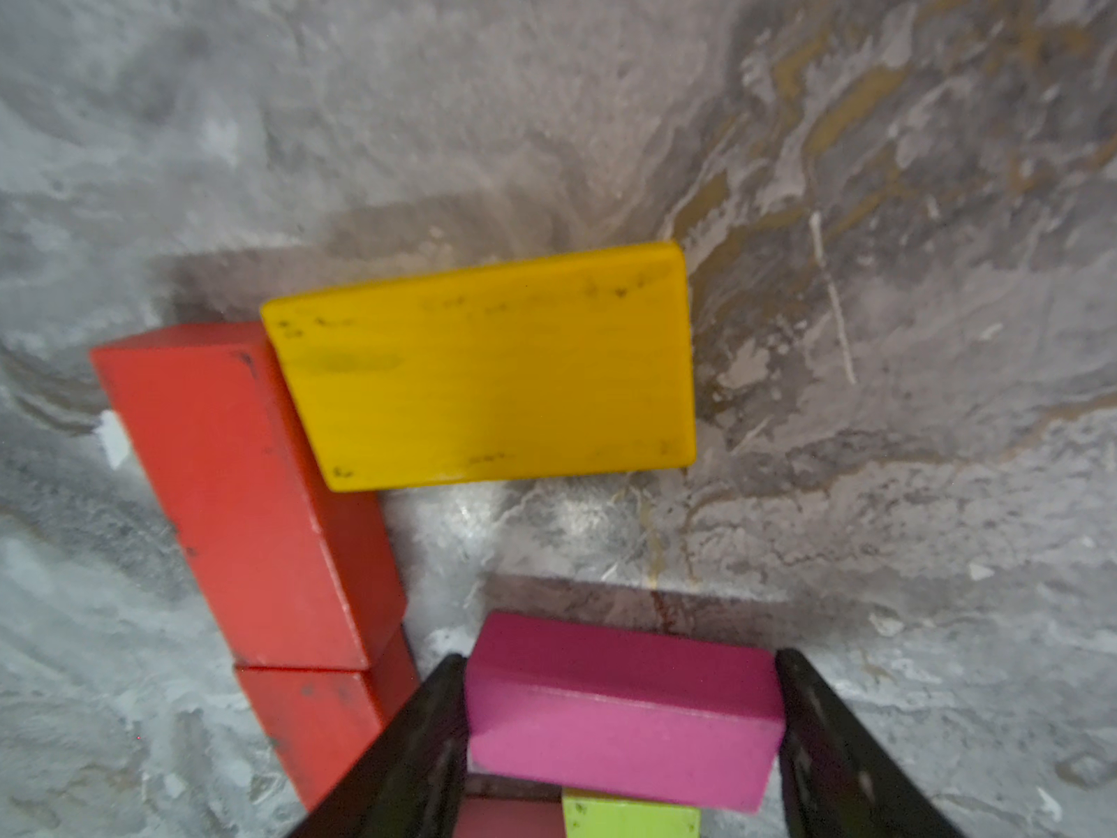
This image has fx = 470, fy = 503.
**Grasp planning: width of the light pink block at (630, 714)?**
3.1 centimeters

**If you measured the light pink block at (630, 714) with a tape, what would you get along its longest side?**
5.8 centimeters

